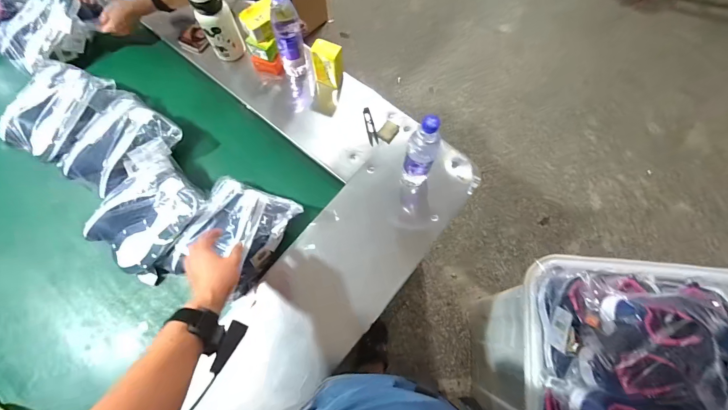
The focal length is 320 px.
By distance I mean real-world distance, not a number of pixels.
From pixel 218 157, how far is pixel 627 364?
93.2 cm

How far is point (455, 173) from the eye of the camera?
77.2cm

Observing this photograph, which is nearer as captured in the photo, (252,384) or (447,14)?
(252,384)

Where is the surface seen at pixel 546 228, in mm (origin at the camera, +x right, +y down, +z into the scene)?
(830, 107, 1471)

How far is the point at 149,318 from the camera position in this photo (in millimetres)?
698

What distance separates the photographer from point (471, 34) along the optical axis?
5.791 feet

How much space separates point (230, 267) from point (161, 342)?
133 millimetres

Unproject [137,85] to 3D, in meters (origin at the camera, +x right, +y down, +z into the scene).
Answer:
(-0.749, -0.397, 1.073)

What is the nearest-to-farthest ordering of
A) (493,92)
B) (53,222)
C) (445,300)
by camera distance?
(53,222) < (445,300) < (493,92)

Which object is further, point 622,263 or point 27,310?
point 622,263

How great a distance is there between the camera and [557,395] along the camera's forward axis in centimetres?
61.3

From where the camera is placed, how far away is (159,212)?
26.19 inches

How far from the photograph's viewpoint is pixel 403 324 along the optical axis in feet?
4.330

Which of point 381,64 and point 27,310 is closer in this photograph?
point 27,310

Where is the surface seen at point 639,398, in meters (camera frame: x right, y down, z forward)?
(0.449, 0.315, 0.527)

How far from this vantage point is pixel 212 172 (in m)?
0.804

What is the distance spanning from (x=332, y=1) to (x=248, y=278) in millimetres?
1872

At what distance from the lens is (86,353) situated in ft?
2.189

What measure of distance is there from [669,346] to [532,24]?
1.952m

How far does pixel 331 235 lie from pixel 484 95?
1447 millimetres

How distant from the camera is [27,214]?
0.765 m

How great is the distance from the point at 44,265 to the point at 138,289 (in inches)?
8.67

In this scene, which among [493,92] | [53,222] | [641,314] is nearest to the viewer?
[641,314]
